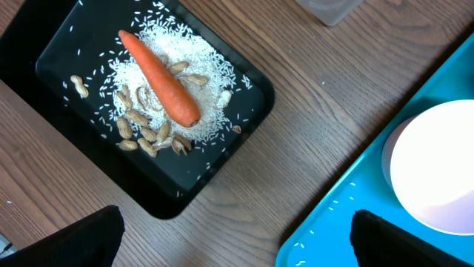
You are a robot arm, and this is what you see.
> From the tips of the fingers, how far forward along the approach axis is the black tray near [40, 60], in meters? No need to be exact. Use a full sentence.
Depth-wise, along the approach, the black tray near [40, 60] lies in front of the fingers by 0.24 m.
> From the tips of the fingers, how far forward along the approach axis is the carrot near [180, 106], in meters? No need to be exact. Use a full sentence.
Depth-wise, along the approach, the carrot near [180, 106] lies in front of the fingers by 0.16 m.
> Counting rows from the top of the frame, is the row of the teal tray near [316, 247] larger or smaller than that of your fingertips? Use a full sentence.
The row number is larger for the teal tray near [316, 247].
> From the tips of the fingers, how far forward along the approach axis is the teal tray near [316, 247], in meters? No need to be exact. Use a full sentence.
Depth-wise, along the approach, the teal tray near [316, 247] lies in front of the fingers by 0.12 m.
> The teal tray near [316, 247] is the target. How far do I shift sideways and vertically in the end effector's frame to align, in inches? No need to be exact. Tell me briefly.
The gripper should go 4 in right and 7 in down.
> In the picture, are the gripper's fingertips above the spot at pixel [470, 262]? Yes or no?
Yes.
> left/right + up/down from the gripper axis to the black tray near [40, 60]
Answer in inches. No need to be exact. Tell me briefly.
The gripper should go 10 in left and 1 in up.
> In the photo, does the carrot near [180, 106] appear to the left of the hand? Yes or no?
Yes
